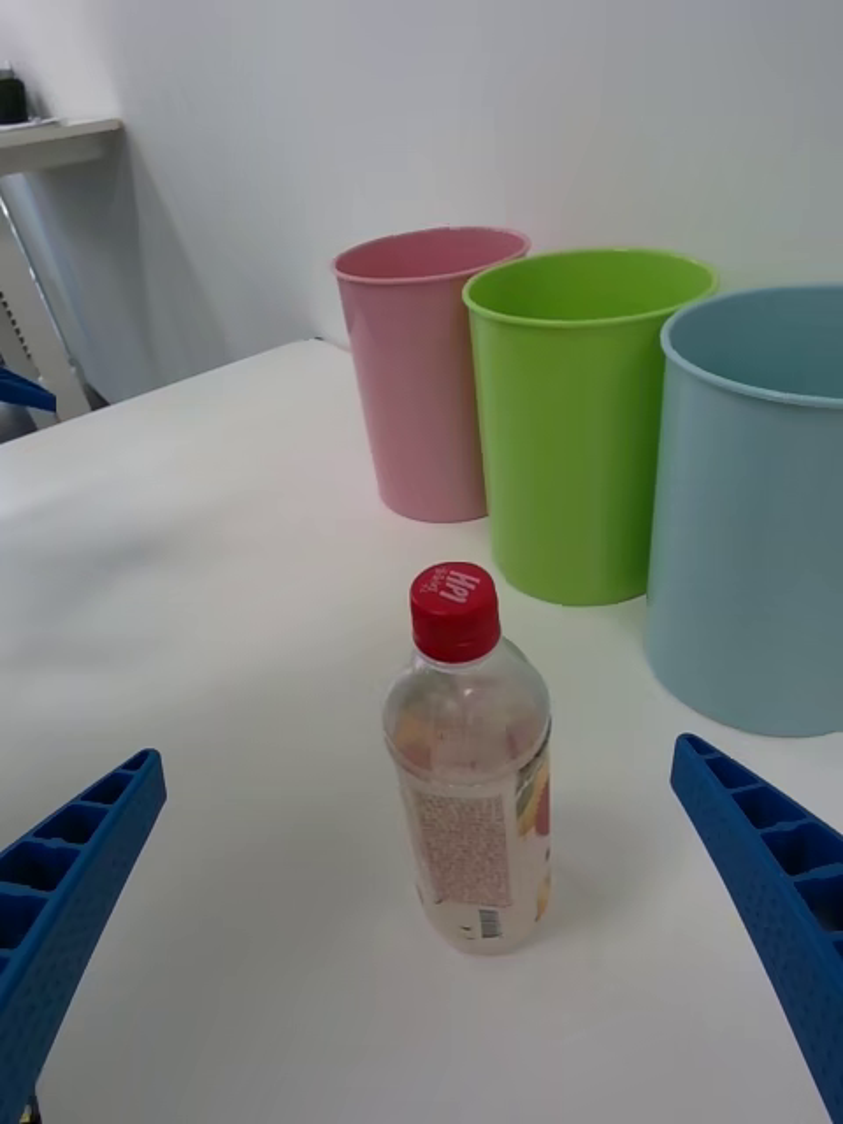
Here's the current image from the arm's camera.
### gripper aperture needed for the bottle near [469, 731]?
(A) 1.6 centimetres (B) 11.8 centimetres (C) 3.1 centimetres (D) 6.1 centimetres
(D) 6.1 centimetres

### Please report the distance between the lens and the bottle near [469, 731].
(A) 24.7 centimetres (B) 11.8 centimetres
(A) 24.7 centimetres

